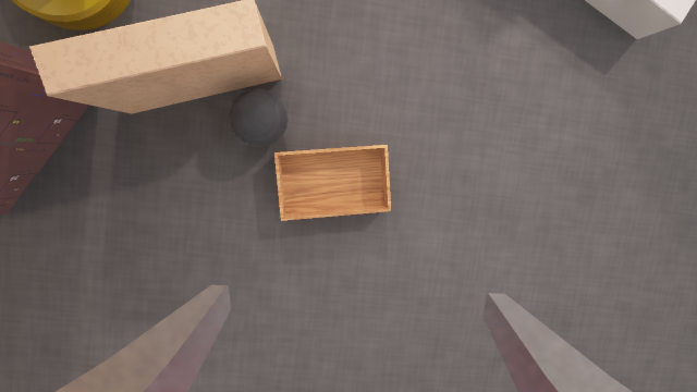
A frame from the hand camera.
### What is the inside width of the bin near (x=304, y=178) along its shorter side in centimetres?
4.9 cm.

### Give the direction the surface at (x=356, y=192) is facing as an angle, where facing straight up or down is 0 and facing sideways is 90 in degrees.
0 deg.

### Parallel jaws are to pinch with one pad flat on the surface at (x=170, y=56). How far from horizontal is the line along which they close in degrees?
90 deg.

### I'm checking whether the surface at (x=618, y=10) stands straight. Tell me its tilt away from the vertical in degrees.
0 deg.

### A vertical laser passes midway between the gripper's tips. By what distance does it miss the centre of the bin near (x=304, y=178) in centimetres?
1.9 cm.

